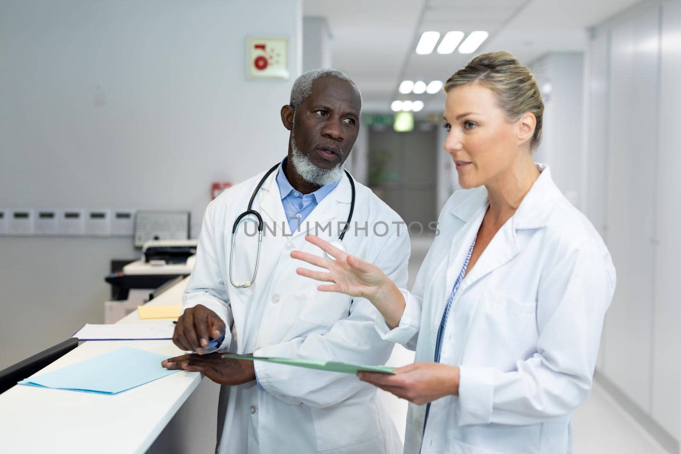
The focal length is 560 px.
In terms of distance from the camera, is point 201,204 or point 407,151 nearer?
point 201,204

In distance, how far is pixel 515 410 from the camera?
3.36 feet

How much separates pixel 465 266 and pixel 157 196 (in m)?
2.56

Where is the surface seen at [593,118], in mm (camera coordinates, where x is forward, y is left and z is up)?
(4070, -1827, 785)

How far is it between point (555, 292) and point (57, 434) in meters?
0.93

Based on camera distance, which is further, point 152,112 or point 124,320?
point 152,112

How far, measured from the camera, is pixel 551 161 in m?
5.53

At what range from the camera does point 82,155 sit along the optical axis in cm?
333

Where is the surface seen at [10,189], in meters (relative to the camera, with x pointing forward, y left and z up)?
(3.35, 1.96, 0.22)

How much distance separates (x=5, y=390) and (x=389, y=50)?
5152 millimetres

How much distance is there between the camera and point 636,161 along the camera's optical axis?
3.38 meters

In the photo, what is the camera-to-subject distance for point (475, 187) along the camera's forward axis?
47.1 inches

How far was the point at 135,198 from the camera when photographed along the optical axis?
3.37 m

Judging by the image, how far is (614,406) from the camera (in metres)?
3.50

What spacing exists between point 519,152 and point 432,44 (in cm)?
445

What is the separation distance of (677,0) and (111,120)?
10.4ft

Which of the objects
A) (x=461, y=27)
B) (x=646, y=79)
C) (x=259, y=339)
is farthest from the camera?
(x=461, y=27)

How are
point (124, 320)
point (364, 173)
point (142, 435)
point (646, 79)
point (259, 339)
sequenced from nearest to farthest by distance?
point (142, 435) → point (259, 339) → point (124, 320) → point (646, 79) → point (364, 173)

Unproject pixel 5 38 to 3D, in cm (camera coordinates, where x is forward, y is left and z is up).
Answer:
(328, 195, 110)

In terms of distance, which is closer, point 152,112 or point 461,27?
point 152,112

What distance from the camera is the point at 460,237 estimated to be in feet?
4.26

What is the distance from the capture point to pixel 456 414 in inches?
45.4

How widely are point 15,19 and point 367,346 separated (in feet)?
10.1
